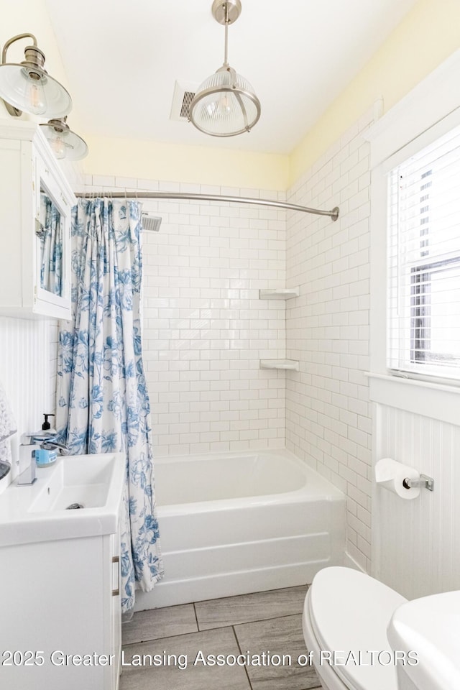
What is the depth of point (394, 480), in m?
1.586
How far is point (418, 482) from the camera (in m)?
1.541
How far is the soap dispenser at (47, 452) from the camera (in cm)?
148.6
